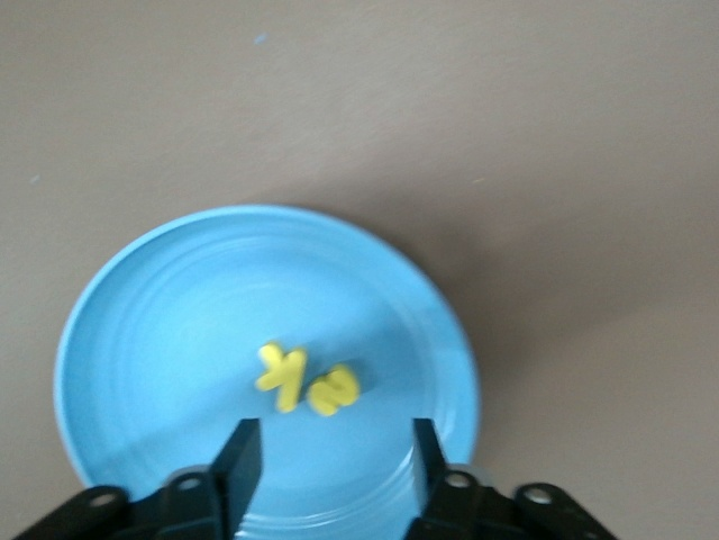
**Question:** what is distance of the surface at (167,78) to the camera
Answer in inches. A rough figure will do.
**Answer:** 8 inches from the camera.

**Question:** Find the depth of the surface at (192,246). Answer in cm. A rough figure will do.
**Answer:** Roughly 20 centimeters from the viewpoint.

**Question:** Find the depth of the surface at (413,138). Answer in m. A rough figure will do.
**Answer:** The depth is 0.20 meters.

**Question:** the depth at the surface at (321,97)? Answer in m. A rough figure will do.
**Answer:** 0.20 meters or so.

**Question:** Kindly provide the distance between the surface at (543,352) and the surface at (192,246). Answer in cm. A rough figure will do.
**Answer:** roughly 18 centimeters

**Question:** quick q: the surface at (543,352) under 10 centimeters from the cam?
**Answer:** no

